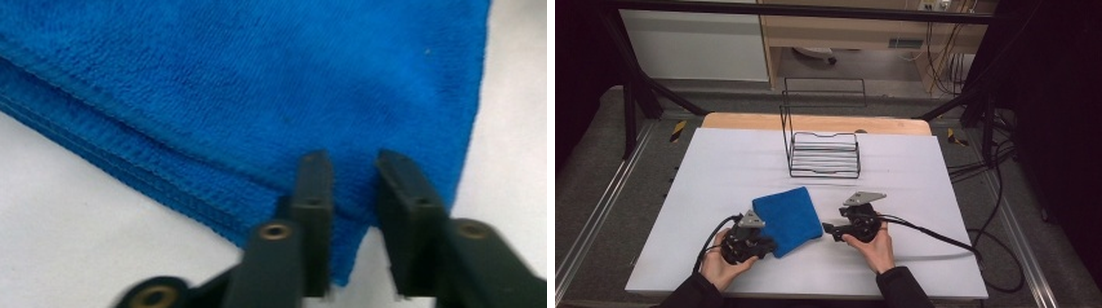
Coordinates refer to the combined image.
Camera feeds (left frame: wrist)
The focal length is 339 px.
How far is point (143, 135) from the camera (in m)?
0.093
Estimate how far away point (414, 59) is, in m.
0.120
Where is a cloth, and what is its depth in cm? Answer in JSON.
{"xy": [260, 73], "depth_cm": 10.6}
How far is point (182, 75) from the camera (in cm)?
10.0
